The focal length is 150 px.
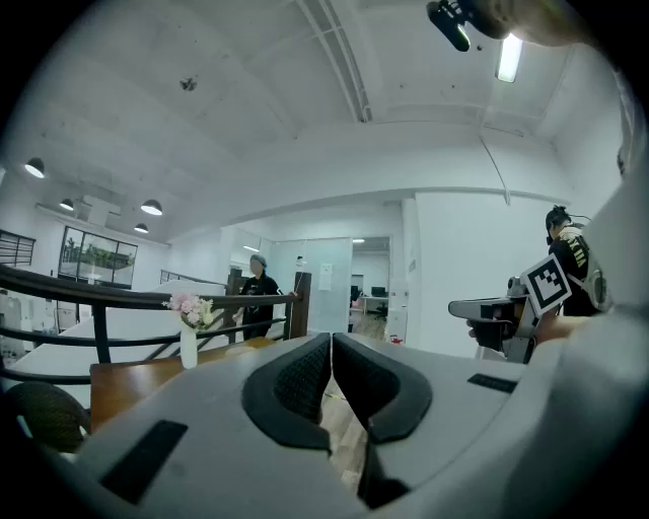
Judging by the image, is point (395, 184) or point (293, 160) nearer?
point (395, 184)

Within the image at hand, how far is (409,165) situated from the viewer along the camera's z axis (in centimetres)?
139.6

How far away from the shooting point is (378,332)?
3451 millimetres

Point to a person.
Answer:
(256,293)

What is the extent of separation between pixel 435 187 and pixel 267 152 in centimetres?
275.6

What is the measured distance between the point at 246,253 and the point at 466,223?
4470mm

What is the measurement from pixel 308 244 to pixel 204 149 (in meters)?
3.260

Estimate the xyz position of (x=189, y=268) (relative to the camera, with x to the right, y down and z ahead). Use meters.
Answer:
(-3.868, 0.284, 3.422)

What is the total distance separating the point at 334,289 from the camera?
3.552 meters

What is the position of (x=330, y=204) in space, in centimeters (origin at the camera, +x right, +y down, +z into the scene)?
(2.5, -66.4, 183.3)

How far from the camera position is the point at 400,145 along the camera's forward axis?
147.3 cm

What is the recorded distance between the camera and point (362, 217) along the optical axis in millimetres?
3551

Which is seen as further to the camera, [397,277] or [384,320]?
[384,320]

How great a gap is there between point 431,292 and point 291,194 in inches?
77.40

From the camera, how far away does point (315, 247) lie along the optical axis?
154.20 inches

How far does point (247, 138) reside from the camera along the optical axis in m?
2.200

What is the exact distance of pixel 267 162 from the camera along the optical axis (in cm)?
232.5

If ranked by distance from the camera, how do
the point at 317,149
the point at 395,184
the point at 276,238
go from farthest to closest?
the point at 276,238, the point at 317,149, the point at 395,184
